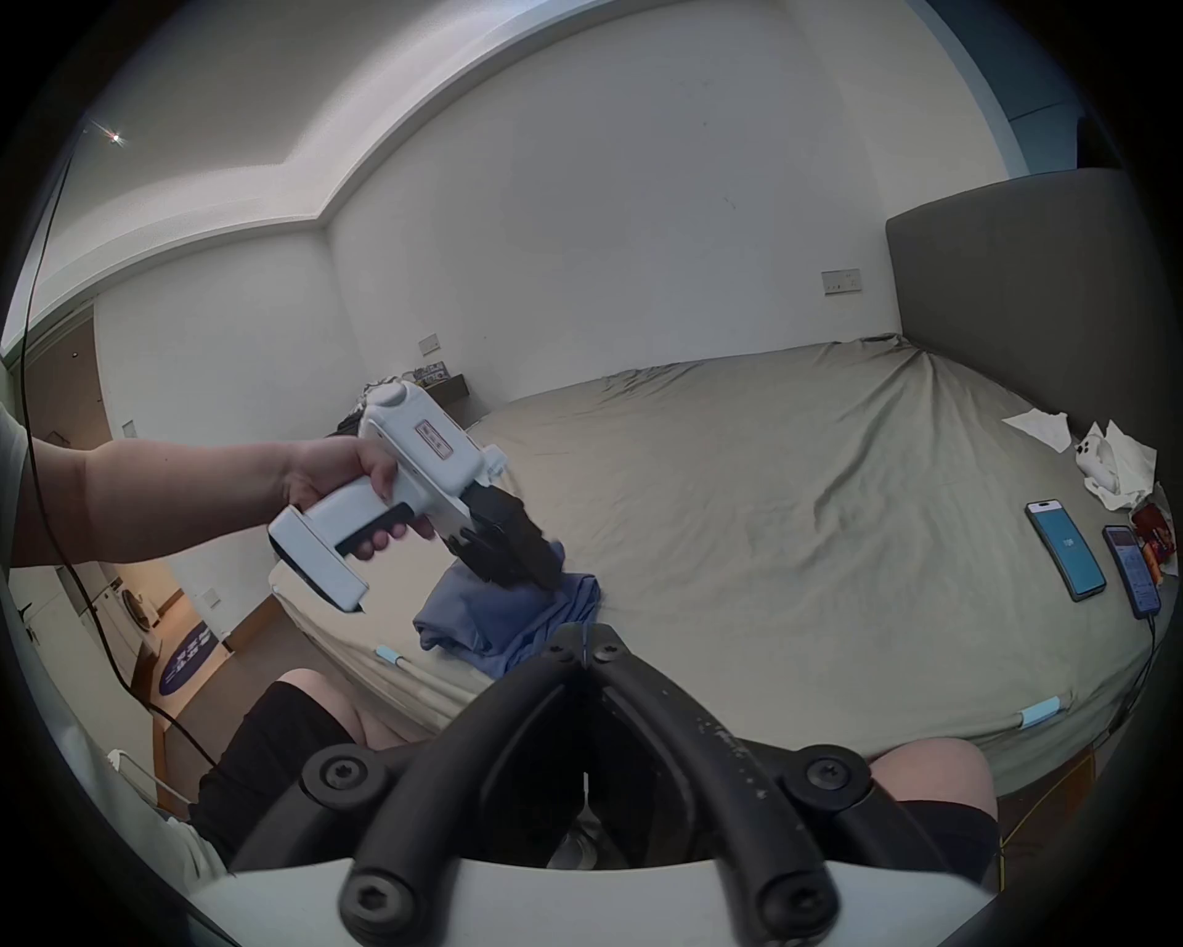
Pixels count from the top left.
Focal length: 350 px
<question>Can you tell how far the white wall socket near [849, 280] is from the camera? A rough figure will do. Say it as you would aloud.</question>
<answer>one hundred three centimetres</answer>
